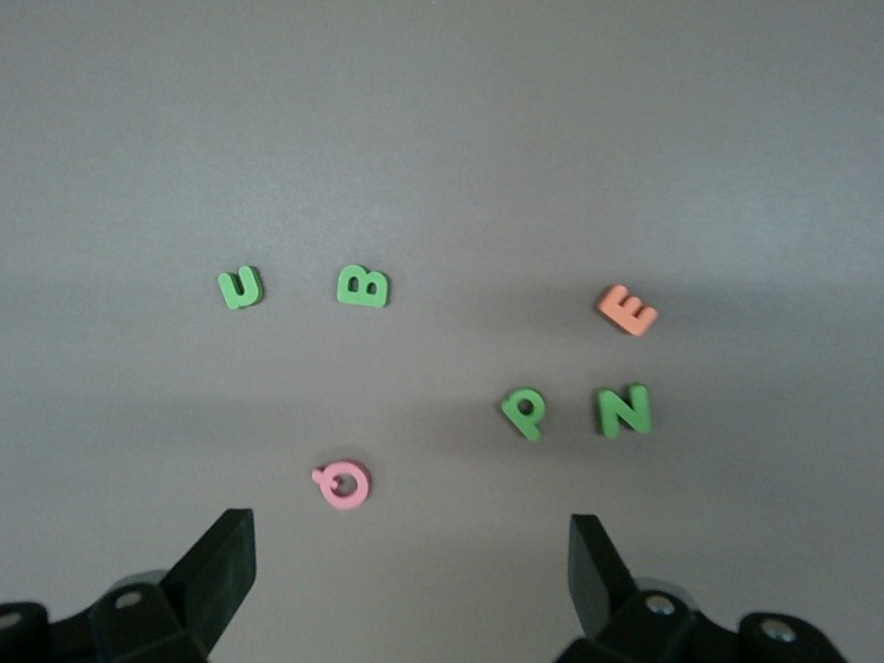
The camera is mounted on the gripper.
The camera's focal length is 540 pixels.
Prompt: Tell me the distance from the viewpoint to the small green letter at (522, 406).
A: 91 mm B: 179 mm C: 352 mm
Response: C

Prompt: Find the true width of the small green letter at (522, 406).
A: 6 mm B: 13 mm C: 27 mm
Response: C

